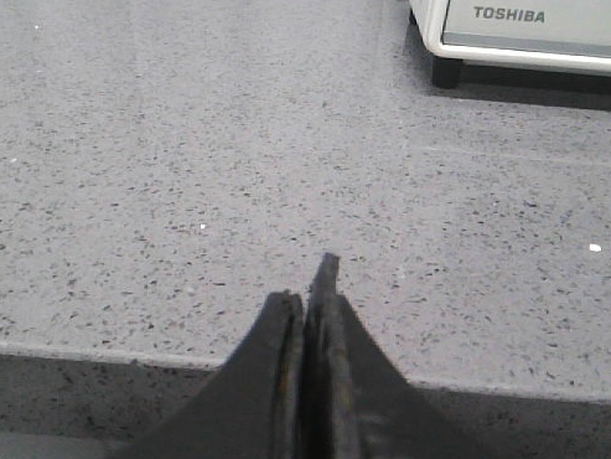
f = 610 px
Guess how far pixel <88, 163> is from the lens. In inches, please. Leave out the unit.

11

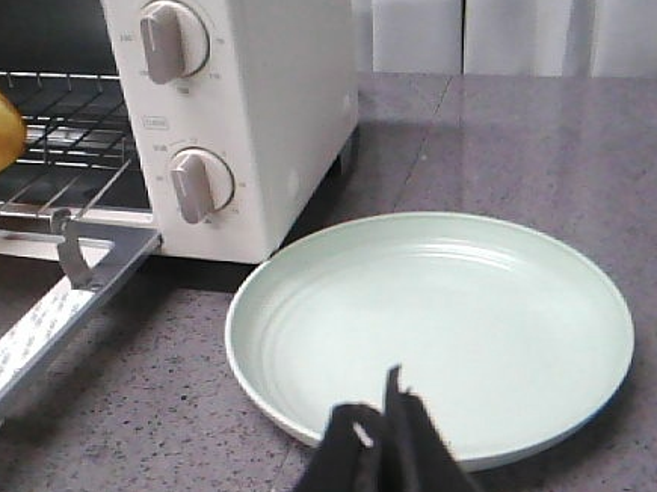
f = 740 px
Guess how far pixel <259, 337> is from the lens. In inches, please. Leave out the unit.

15

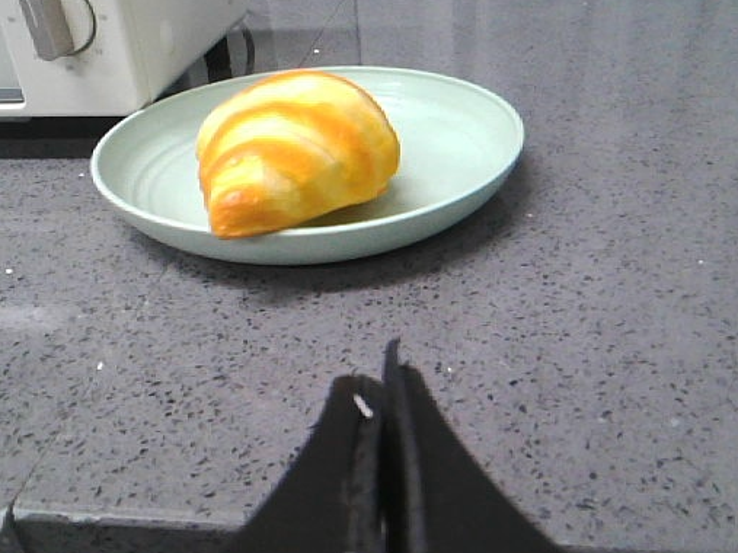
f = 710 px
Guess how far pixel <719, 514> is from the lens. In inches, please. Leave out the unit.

7

